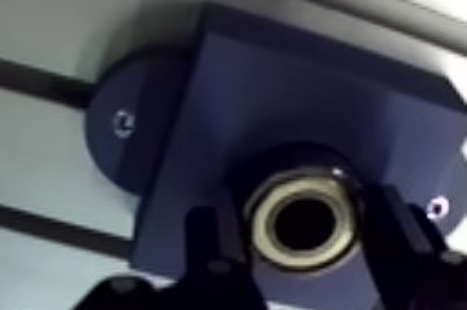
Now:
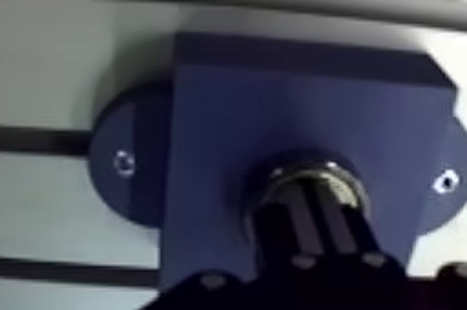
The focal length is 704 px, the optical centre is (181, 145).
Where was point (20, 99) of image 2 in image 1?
[29, 36]
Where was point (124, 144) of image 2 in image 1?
[128, 104]
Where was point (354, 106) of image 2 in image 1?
[373, 114]
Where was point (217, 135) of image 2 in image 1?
[231, 114]
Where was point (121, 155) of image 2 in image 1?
[121, 115]
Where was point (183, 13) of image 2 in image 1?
out of view
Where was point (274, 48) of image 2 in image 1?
[302, 38]
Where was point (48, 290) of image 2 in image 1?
[10, 239]
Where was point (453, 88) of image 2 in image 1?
out of view
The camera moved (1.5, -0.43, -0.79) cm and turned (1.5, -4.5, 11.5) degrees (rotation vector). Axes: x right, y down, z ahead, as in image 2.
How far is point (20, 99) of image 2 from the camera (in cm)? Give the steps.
Match in image 1: (29, 36)
Lens distortion: small
Corrected for the turn = (29, 36) rotated by (-1.5, 4.5, -11.5) degrees = (70, 83)
Parallax in x = 70 - 20 = 50 px
Pixels from centre = 70 - 181 = -111 px
Depth = (focal length * move right - pixels from centre * move ahead) / parallax = (704 * 1.5 - (-111) * (-0.79)) / 50 = (1056 - 87.69) / 50 = 968.31 / 50 = 19.4 cm
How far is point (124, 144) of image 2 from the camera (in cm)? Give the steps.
Match in image 1: (128, 104)
Lens distortion: small
Corrected for the turn = (128, 104) rotated by (-1.5, 4.5, -11.5) degrees = (178, 128)
Parallax in x = 178 - 124 = 54 px
Pixels from centre = 178 - 181 = -3 px
Depth = (focal length * move right - pixels from centre * move ahead) / parallax = (704 * 1.5 - (-3) * (-0.79)) / 54 = (1056 - 2.37) / 54 = 1053.63 / 54 = 19.5 cm
